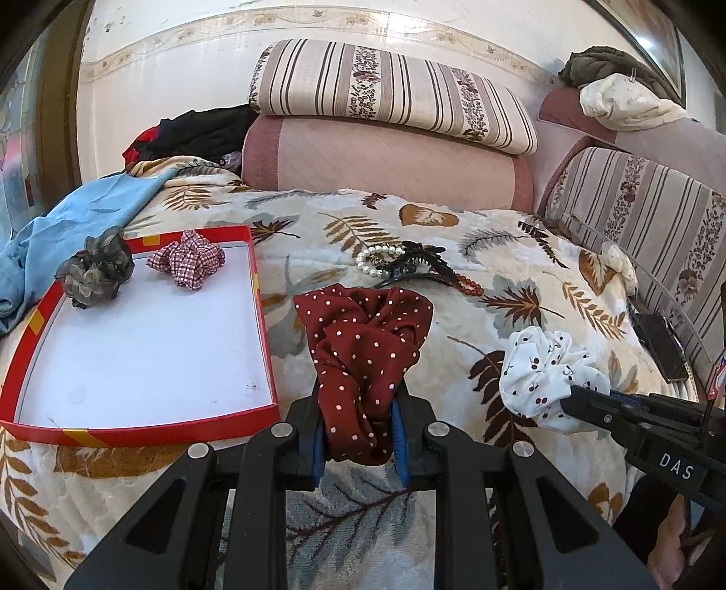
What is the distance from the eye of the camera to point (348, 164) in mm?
587

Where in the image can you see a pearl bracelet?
(375, 261)

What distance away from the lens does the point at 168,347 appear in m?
0.182

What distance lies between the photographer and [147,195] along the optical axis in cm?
41.2

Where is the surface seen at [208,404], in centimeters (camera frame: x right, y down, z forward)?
(-10.1, 6.6, 15.6)

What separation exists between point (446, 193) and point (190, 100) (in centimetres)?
89.3

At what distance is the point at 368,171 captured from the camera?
59.7cm

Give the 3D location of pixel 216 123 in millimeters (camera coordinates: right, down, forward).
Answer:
(-410, -511, 587)

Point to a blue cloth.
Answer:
(67, 228)

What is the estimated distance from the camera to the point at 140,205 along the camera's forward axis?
390 millimetres

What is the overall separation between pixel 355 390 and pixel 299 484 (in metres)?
0.038

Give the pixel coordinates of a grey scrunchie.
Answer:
(95, 267)

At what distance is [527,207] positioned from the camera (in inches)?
26.61

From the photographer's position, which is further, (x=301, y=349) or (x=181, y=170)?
(x=181, y=170)

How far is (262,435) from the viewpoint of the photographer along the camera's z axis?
7.4 cm

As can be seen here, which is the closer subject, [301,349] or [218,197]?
[301,349]

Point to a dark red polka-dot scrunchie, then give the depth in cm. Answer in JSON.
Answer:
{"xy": [364, 346], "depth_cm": 10.3}

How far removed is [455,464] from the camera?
61 millimetres

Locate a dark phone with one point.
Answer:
(658, 346)

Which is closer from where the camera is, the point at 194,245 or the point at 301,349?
the point at 301,349

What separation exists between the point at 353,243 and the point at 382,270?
0.084 metres

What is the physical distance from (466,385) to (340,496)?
0.437 ft

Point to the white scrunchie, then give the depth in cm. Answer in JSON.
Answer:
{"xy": [545, 376], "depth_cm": 13.8}
